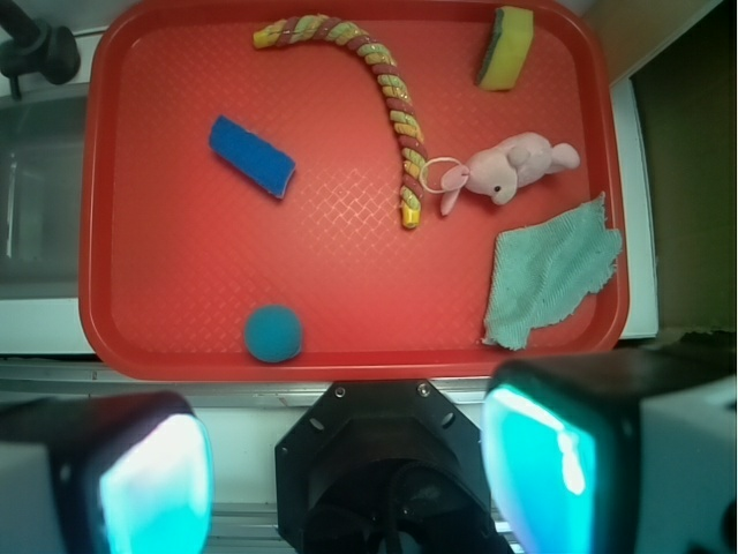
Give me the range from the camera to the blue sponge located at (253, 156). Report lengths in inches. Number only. 11
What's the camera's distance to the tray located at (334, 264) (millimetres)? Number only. 283
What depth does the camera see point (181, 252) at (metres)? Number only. 0.28
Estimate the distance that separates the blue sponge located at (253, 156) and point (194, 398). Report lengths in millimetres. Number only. 182
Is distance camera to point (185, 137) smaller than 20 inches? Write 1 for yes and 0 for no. 1
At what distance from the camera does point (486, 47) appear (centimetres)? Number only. 29
